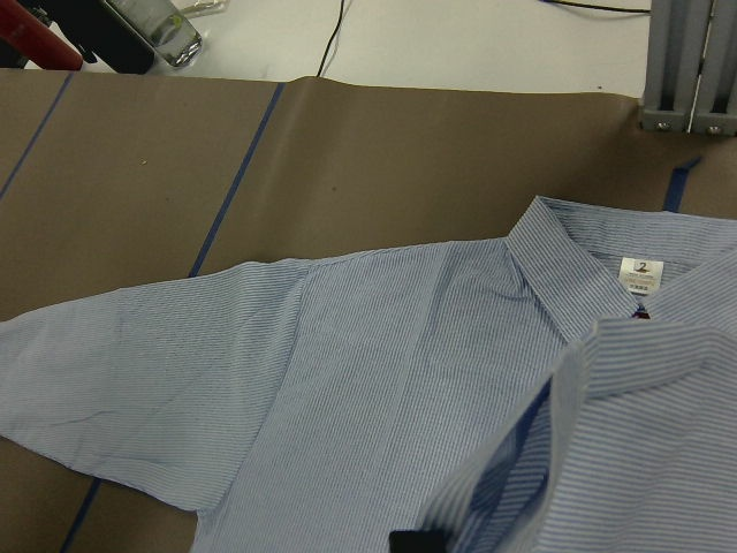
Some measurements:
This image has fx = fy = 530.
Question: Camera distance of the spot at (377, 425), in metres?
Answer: 0.401 metres or so.

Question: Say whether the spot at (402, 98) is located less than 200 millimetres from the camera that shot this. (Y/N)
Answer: N

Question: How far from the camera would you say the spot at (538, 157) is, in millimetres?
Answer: Roughly 433 millimetres.

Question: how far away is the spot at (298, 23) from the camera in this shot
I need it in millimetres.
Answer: Close to 759 millimetres.

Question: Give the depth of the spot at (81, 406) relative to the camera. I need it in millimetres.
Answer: Close to 522 millimetres.

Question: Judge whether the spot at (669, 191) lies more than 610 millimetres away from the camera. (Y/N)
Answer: N

